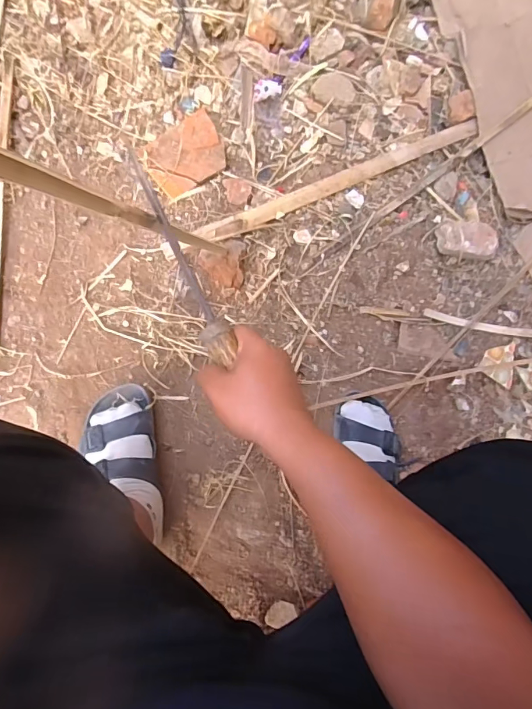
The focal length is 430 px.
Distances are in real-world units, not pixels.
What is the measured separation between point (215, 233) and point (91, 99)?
14.01 inches

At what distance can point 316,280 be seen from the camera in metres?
0.79

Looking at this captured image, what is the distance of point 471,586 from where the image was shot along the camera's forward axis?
271 millimetres

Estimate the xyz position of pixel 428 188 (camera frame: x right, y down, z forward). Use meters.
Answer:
(0.307, -0.315, 0.822)

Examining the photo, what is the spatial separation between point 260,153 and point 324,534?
721 millimetres

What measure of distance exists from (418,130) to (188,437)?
72.6cm

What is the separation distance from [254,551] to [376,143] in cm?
77.0

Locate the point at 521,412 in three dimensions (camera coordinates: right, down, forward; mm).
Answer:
(453, 103, 770)

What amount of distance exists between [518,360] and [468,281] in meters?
0.17

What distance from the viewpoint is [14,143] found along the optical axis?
2.569 ft

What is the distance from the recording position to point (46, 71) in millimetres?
800

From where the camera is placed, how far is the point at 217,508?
69.1cm

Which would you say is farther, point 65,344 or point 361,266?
point 361,266

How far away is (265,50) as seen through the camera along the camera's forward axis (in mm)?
813

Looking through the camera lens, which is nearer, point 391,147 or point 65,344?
point 65,344

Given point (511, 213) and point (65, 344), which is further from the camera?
point (511, 213)

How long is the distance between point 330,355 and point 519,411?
349 millimetres

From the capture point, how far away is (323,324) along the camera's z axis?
30.61 inches

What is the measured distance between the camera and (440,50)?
2.813 ft

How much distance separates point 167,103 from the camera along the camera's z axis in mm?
818

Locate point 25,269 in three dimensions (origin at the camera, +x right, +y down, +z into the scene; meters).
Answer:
(-0.412, -0.145, 0.745)
